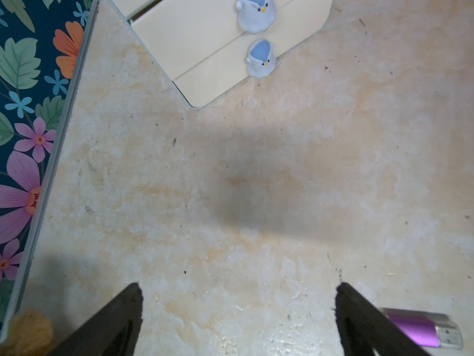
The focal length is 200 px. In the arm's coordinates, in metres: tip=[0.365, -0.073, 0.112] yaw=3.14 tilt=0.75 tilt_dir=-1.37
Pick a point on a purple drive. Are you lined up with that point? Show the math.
Purple drive: pixel (414, 327)
Spot straight below the gripper: (264, 263)
Gap right in the picture ≈ 0.114 m
Gap up in the picture ≈ -0.041 m
Picture right, in the arm's axes = (cos(yaw), sin(yaw)) = (cos(3.14), sin(3.14)) = (-1.000, 0.002)
Picture up, in the arm's axes = (-sin(yaw), cos(yaw)) = (-0.002, -1.000)
Move = gap right × picture right + gap up × picture up = 0.114 × (-1.000, 0.002) + (-0.041) × (-0.002, -1.000) = (-0.114, 0.041) m
Goal = tip + move = (0.365, -0.073) + (-0.114, 0.041) = (0.251, -0.032) m
Distance to move = √((-0.114)² + 0.041²) = 0.121 m
Lined up (within 0.02 m)? 0.121 ≥ 0.02, so no
